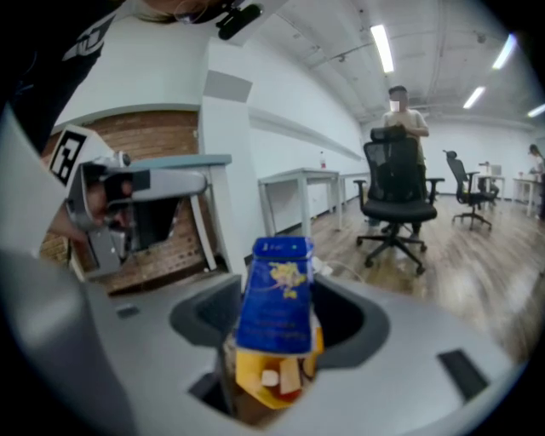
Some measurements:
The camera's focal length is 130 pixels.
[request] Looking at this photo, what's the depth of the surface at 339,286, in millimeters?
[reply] 73 millimeters.
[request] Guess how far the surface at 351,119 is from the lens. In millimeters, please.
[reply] 3347 millimeters.
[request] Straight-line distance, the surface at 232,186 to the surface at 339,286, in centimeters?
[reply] 100.3 centimeters.
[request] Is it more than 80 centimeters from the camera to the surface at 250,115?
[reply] Yes.
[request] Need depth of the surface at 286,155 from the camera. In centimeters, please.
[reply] 163.8 centimeters.
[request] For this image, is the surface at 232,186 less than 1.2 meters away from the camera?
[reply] Yes.
